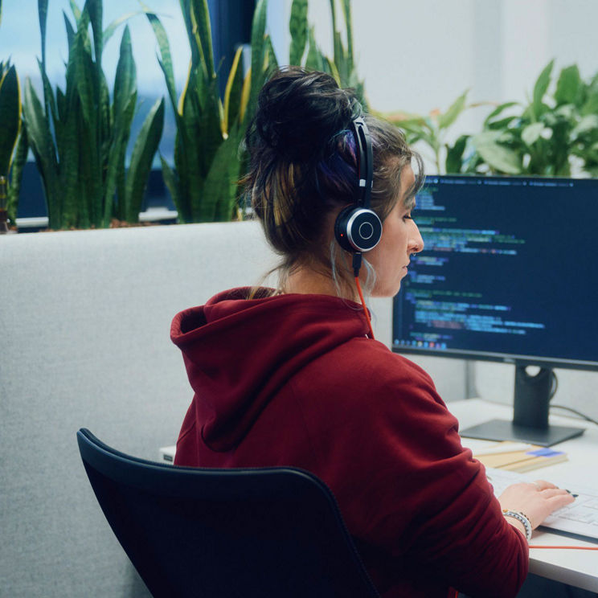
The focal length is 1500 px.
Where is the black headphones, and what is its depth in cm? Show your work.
Location: (360, 215)
Opposite edges: (356, 275), (362, 118)
Size in pixels = sqrt((362 - 356)**2 + (275 - 118)**2) = 157 px
Actual size ~ 20.0 cm
Distance from the camera = focal length * actual size / size in pixels = 1500 * 20.0 / 157 = 191.1 cm
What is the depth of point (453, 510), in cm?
182.5
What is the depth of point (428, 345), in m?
2.777
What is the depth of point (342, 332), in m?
1.848
